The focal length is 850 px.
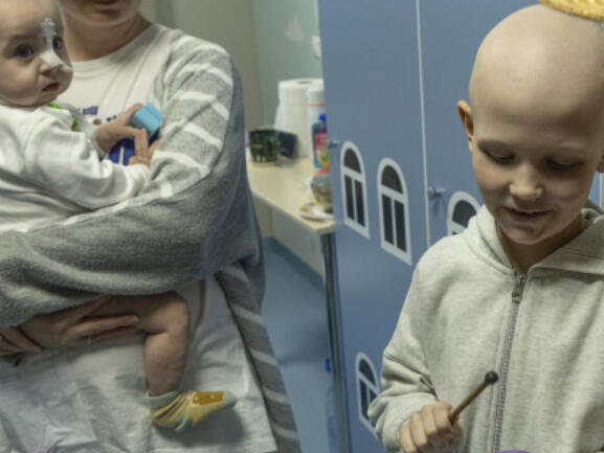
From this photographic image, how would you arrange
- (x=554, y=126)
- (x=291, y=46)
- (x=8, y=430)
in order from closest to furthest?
(x=554, y=126) < (x=8, y=430) < (x=291, y=46)

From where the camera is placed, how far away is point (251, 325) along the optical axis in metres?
1.38

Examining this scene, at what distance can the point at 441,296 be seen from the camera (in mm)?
1092

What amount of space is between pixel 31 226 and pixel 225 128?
12.3 inches

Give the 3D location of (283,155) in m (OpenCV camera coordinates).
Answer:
(-0.07, -0.28, 3.40)

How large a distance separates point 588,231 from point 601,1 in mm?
391

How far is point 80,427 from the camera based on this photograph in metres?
1.31

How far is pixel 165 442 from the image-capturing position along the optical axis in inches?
51.6

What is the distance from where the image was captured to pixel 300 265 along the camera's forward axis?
463 cm

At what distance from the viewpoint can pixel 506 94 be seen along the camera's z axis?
0.90 meters

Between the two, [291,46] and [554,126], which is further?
[291,46]

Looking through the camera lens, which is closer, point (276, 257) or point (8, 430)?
point (8, 430)

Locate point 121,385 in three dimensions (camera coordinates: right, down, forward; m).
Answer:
(-0.26, 0.24, 1.30)

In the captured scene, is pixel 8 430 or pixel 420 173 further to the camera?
pixel 420 173

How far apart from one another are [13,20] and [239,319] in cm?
55

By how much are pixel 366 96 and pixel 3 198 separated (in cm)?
87

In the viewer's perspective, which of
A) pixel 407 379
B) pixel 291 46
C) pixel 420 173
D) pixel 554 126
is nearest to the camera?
pixel 554 126

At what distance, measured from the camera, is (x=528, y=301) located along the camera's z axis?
3.32 feet

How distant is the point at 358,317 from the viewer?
2.17 metres

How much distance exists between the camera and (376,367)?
2.09 meters

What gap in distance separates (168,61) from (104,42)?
0.37 ft

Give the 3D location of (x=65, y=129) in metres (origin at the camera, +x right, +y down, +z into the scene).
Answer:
(-0.33, -0.14, 1.27)

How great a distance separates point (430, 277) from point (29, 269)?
545 mm
